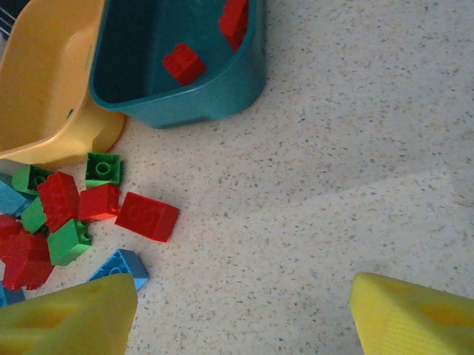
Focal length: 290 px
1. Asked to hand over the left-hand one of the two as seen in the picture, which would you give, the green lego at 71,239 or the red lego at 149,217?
the green lego
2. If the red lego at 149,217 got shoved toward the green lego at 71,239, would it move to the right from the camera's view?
no
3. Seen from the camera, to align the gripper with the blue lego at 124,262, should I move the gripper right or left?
left
